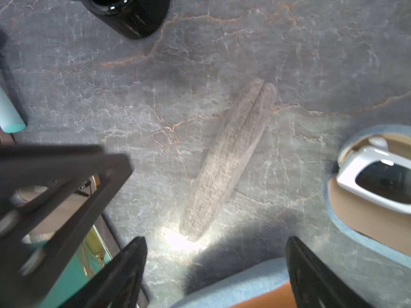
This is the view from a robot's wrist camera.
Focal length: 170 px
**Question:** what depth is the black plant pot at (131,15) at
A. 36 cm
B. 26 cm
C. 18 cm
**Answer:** C. 18 cm

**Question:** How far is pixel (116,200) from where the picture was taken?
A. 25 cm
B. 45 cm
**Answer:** A. 25 cm

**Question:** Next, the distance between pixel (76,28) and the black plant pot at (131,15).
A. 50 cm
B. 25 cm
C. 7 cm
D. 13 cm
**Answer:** D. 13 cm

